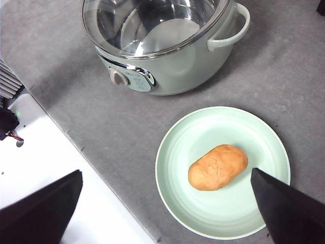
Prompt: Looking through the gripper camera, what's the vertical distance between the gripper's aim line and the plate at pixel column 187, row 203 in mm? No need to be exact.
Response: That's 182 millimetres down, gripper frame.

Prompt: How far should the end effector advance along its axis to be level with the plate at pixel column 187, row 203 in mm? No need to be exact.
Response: Around 188 millimetres forward.

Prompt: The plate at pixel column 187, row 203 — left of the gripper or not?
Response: no

